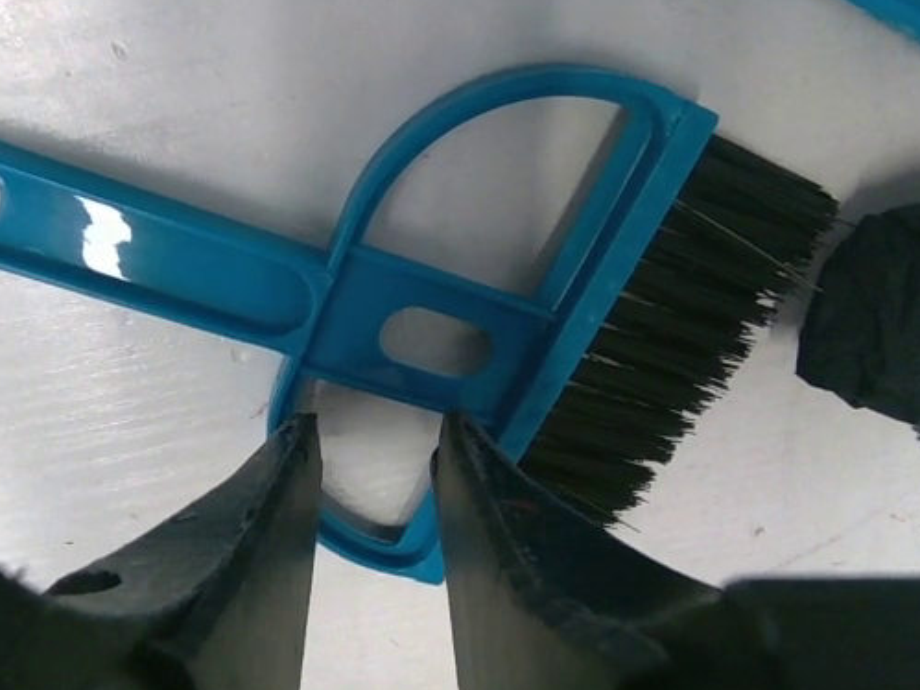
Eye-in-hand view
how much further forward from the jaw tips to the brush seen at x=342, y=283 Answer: about 1.3 cm
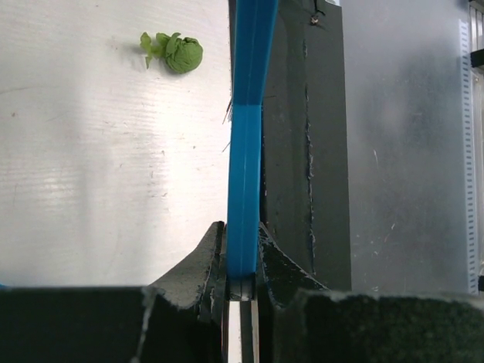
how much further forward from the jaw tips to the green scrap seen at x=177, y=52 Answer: about 17.1 cm
